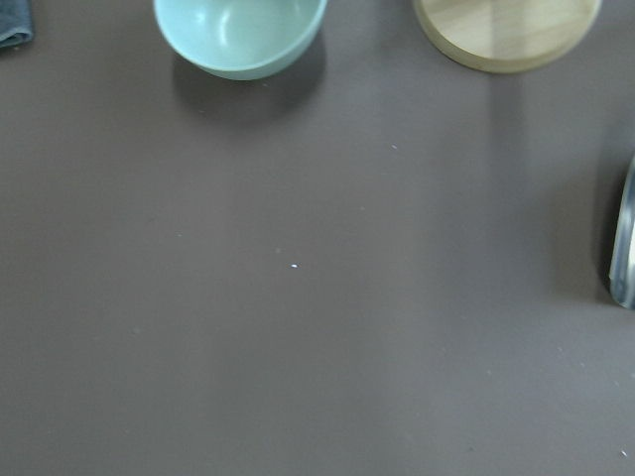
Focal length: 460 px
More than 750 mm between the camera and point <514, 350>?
no
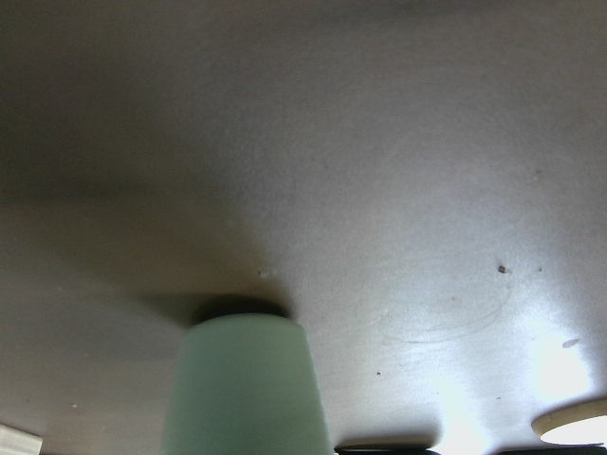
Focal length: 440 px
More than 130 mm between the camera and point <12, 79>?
no
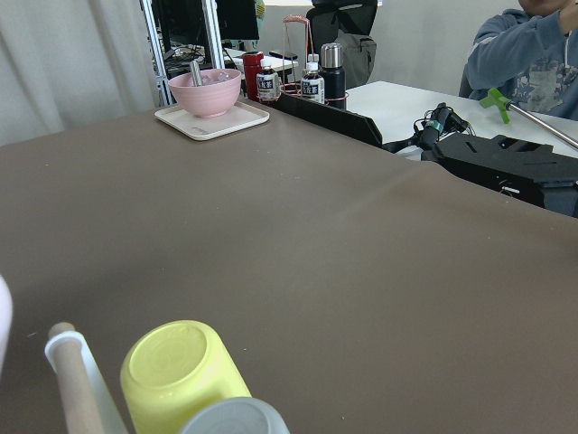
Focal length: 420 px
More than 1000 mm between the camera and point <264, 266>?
no
